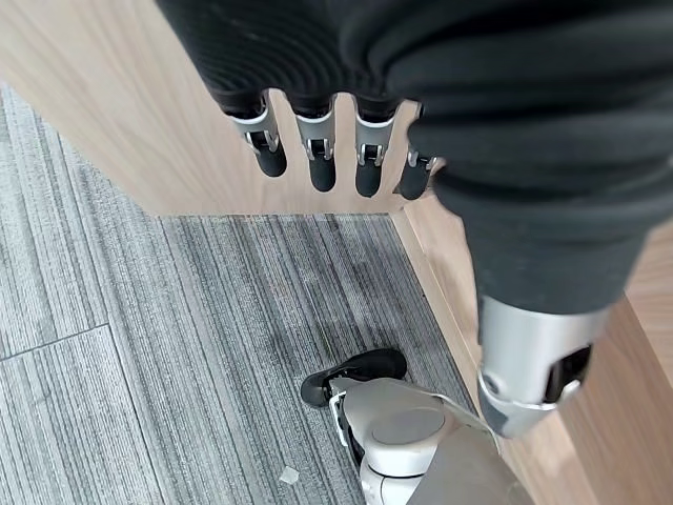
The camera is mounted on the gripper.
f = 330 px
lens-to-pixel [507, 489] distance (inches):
7
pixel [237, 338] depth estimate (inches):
21
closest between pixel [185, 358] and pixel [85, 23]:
pixel [85, 23]
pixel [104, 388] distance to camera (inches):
19
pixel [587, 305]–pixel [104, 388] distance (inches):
24
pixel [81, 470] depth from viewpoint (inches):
18
